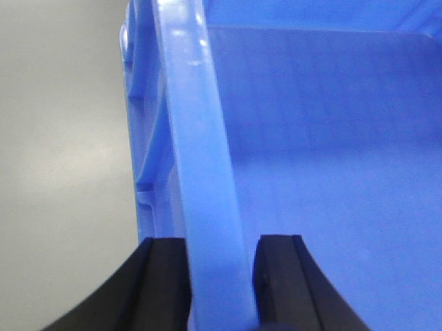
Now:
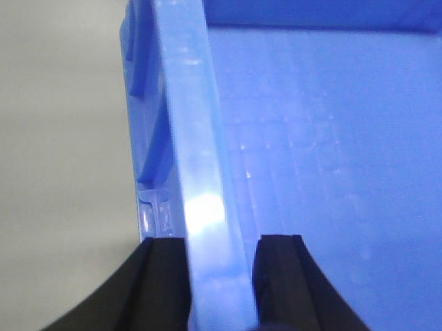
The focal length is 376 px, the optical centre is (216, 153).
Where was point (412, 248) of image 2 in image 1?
[412, 249]
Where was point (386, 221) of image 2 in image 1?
[386, 221]
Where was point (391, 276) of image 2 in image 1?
[390, 277]
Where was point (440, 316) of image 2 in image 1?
[440, 316]
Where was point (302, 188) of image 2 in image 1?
[302, 188]
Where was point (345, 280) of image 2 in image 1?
[345, 281]
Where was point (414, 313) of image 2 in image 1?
[414, 314]
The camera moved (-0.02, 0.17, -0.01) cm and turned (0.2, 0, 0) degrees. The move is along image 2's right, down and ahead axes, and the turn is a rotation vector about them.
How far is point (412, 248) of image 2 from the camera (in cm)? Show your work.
Match in image 1: (412, 249)
Lens distortion: small
With the camera's turn undone = (412, 249) rotated by (-0.2, 0, 0) degrees = (412, 250)
Shift in y = 250 − 248 = 2 px, too small to triangulate
Depth ≈ 29.5 cm
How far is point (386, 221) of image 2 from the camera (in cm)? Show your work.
Match in image 1: (386, 221)
Lens distortion: small
With the camera's turn undone = (386, 221) rotated by (-0.2, 0, 0) degrees = (386, 222)
Shift in y = 222 − 221 = 1 px, too small to triangulate
Depth ≈ 29.9 cm
